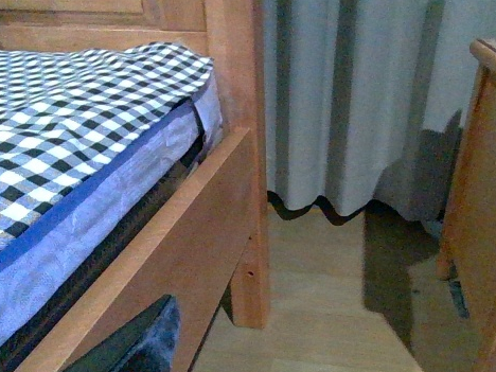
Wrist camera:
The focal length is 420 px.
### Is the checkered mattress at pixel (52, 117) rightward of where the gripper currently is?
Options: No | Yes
No

